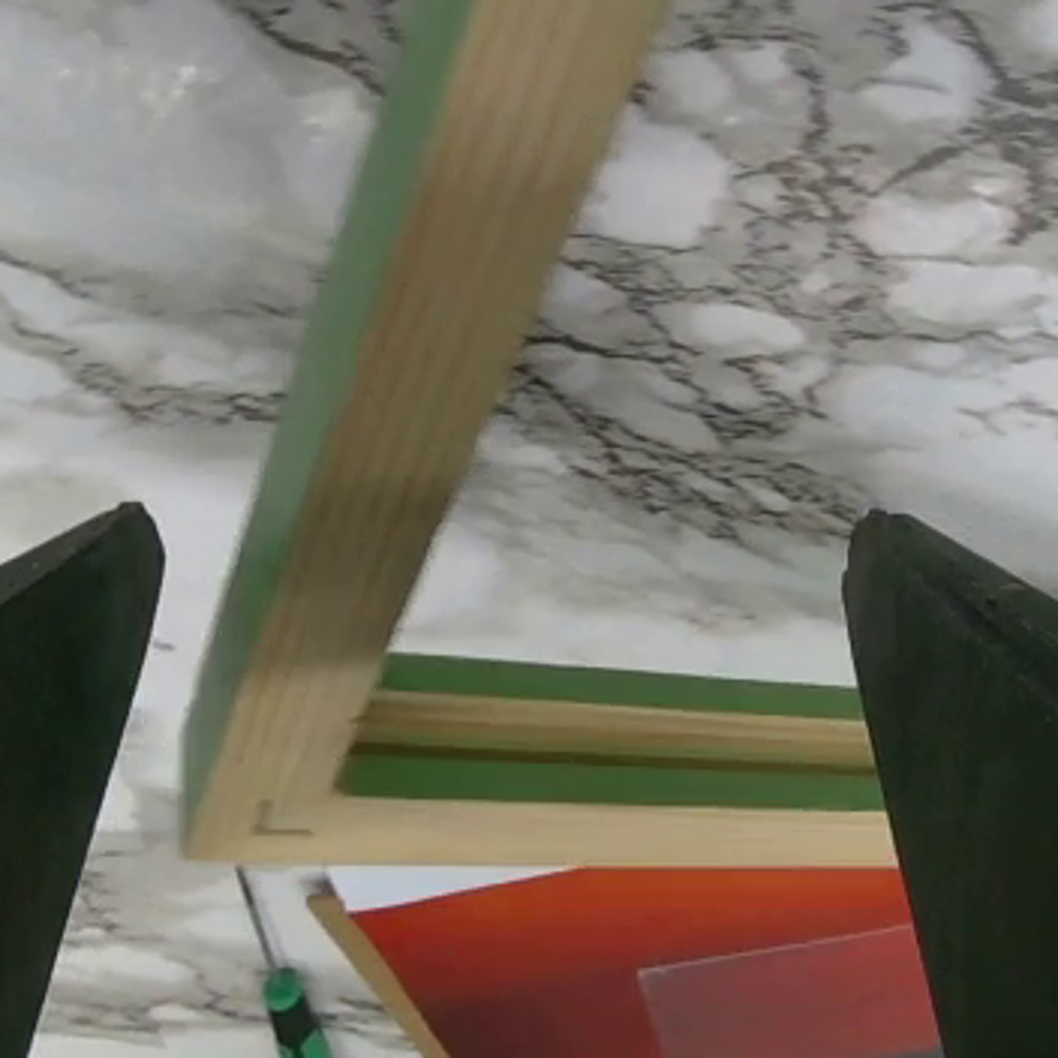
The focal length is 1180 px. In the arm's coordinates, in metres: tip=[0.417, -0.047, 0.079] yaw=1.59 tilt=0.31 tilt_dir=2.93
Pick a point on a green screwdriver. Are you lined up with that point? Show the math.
Green screwdriver: at (293, 1023)
Where the gripper would land: (494, 309)
Offset right in the picture ≈ -0.062 m
Offset up in the picture ≈ -0.214 m
Picture right, in the arm's axes = (cos(yaw), sin(yaw)) = (cos(1.59), sin(1.59)) = (-0.019, 1.000)
Picture up, in the arm's axes = (-sin(yaw), cos(yaw)) = (-1.000, -0.019)
Move = offset right × picture right + offset up × picture up = -0.062 × (-0.019, 1.000) + (-0.214) × (-1.000, -0.019) = (0.215, -0.058) m
Target = tip + move = (0.417, -0.047) + (0.215, -0.058) = (0.632, -0.105) m
Distance to move = √(0.215² + (-0.058)²) = 0.223 m
Lined up (within 0.02 m)? 0.223 ≥ 0.02, so no
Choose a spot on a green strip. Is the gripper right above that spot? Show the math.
Green strip: at (407, 136)
Where the gripper would land: (494, 309)
Offset right in the picture ≈ -0.009 m
Offset up in the picture ≈ 0.053 m
Picture right, in the arm's axes = (cos(yaw), sin(yaw)) = (cos(1.59), sin(1.59)) = (-0.019, 1.000)
Picture up, in the arm's axes = (-sin(yaw), cos(yaw)) = (-1.000, -0.019)
Move = offset right × picture right + offset up × picture up = -0.009 × (-0.019, 1.000) + 0.053 × (-1.000, -0.019) = (-0.053, -0.010) m
Target = tip + move = (0.417, -0.047) + (-0.053, -0.010) = (0.364, -0.057) m
Distance to move = √((-0.053)² + (-0.010)²) = 0.054 m
Lined up (within 0.02 m)? 0.054 ≥ 0.02, so no
